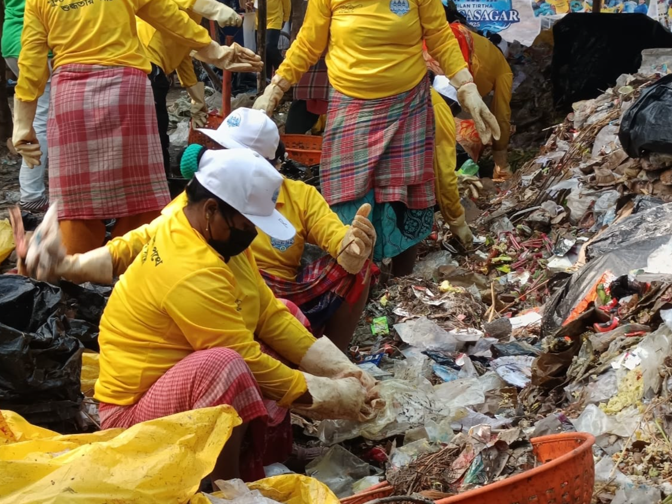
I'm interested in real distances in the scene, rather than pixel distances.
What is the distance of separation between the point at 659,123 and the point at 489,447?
3.22 meters

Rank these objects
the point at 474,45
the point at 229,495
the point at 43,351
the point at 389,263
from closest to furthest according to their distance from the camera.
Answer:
the point at 229,495
the point at 43,351
the point at 389,263
the point at 474,45

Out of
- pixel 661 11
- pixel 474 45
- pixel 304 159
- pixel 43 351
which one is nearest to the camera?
pixel 43 351

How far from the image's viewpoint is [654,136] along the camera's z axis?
203 inches

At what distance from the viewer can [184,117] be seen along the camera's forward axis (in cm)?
886

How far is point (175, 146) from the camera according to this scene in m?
7.47

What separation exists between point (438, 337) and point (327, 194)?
1.06 metres

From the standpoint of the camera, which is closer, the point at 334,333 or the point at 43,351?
the point at 43,351

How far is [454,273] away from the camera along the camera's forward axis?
17.3 ft

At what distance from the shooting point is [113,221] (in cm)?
506

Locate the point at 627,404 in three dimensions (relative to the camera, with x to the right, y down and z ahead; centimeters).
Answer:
(107, 56, 308)

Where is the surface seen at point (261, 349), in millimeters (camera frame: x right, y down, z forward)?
(-265, 347, 3012)

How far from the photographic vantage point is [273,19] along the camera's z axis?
31.5ft

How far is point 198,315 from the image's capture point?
2.48m

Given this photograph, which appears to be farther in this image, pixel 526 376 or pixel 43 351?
pixel 526 376

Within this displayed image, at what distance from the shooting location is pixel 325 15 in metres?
4.60

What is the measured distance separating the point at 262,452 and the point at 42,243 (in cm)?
101

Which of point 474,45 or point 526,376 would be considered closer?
point 526,376

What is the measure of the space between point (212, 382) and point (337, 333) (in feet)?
4.51

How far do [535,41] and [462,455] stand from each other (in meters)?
7.35

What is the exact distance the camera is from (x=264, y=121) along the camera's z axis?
11.2 feet

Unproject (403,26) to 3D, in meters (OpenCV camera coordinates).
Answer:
(0.36, -1.20, 4.46)

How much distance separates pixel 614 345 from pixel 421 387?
2.62ft
